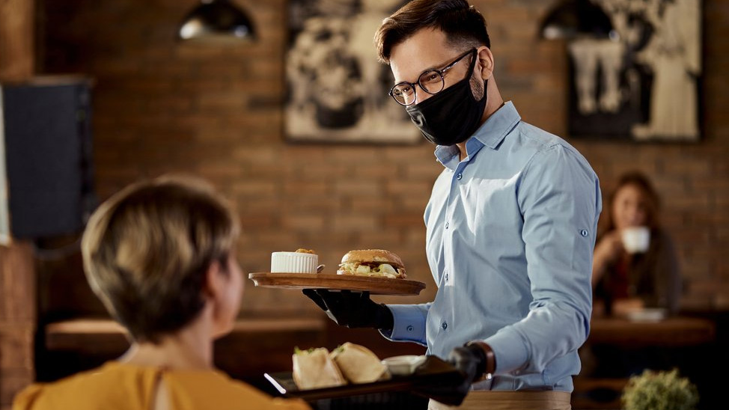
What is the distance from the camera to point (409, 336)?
2.10 metres

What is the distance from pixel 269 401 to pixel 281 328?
3501mm

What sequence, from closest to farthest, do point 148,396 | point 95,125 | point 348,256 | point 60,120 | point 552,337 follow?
point 148,396
point 552,337
point 348,256
point 60,120
point 95,125

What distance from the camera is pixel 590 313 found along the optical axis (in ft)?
5.71

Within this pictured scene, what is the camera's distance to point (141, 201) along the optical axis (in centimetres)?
129

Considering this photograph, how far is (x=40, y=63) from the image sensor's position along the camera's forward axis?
5354 mm

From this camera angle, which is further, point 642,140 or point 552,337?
point 642,140

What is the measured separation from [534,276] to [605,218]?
4.26m

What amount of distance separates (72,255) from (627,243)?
3.36m

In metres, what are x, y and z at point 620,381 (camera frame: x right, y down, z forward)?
(1.37, 0.95, 4.77)

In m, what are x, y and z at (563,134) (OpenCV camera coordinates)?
(1.30, -0.46, 5.78)

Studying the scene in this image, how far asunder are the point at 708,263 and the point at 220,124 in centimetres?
335

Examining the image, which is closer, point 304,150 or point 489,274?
point 489,274

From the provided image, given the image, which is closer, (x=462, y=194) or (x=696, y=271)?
(x=462, y=194)

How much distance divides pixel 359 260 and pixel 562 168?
2.51 feet

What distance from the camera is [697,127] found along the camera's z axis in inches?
231

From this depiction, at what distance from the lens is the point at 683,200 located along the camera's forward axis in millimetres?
5890

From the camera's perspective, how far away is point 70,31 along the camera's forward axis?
222 inches

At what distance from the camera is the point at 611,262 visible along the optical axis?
200 inches

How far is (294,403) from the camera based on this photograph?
1.34m

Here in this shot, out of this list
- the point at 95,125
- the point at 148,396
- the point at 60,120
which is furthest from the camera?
the point at 95,125

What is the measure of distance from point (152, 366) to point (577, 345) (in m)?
0.80

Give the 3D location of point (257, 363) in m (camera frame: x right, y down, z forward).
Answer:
(-0.59, 0.88, 4.93)
